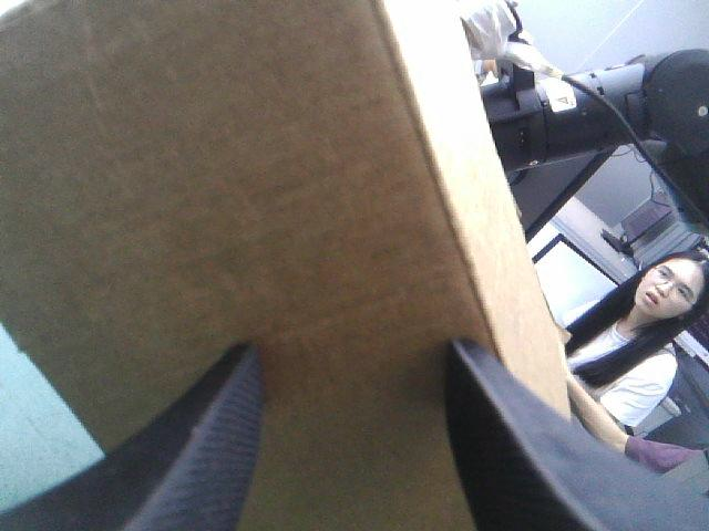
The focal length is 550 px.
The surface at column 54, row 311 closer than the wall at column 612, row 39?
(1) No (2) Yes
2
